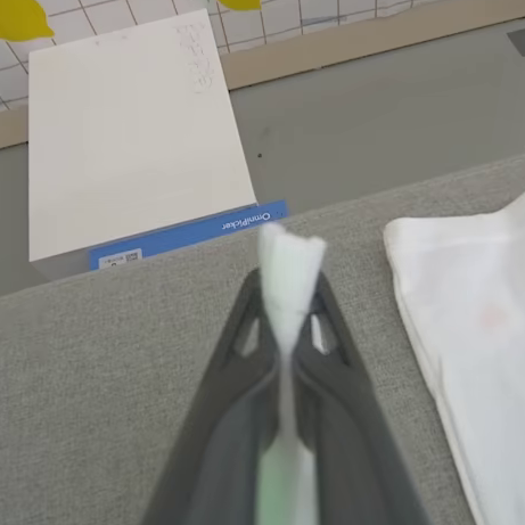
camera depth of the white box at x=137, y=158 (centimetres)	57
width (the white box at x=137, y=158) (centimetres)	22
